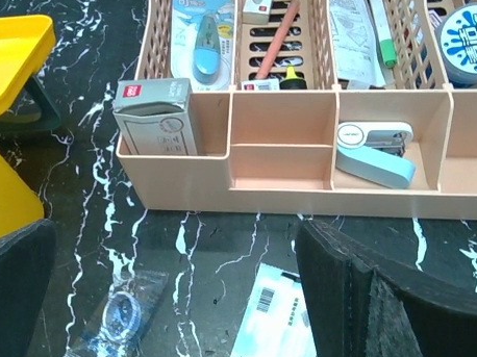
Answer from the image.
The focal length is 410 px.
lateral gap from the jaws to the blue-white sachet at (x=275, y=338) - Right by 6.7 centimeters.
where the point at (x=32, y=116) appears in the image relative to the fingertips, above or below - Above.
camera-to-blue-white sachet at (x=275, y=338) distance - 30.7 centimeters.
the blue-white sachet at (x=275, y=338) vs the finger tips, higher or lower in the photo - Lower.
